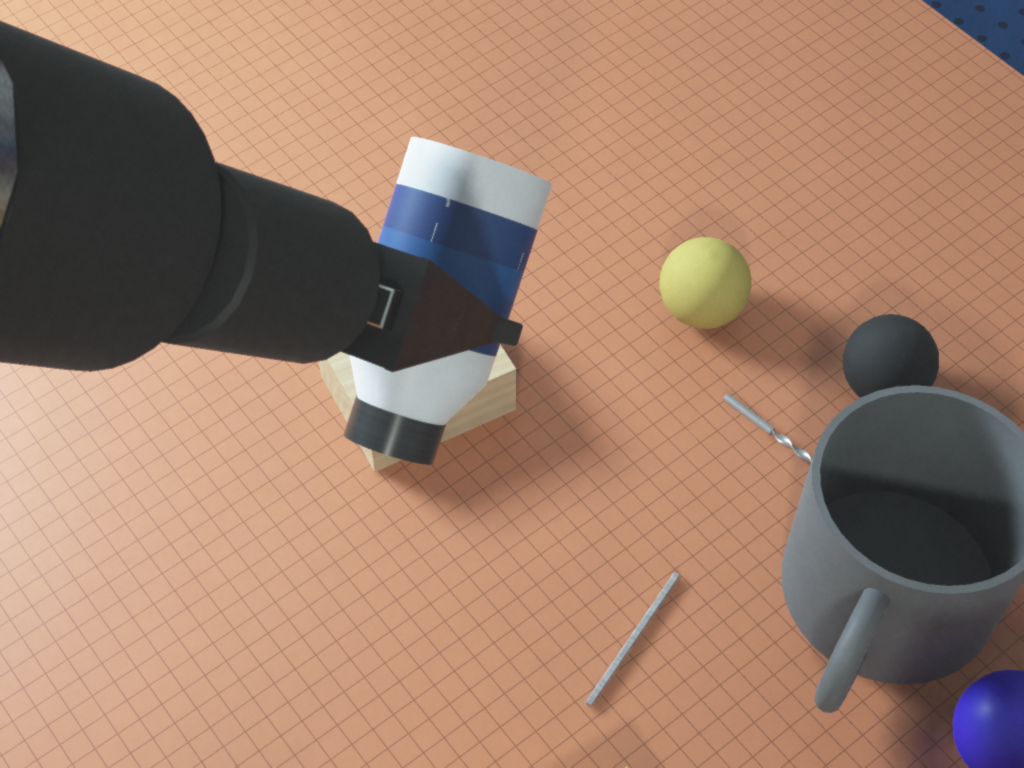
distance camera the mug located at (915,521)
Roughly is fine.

63cm or so.

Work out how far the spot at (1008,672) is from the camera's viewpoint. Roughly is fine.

56cm from the camera.

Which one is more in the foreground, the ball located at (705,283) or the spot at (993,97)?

Closer: the ball located at (705,283)

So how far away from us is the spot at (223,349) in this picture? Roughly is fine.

Looks like 35cm.

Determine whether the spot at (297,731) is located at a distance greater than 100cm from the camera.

no

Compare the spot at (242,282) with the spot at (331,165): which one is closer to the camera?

The spot at (242,282) is nearer.

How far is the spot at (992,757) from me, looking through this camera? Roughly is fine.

55cm, roughly.

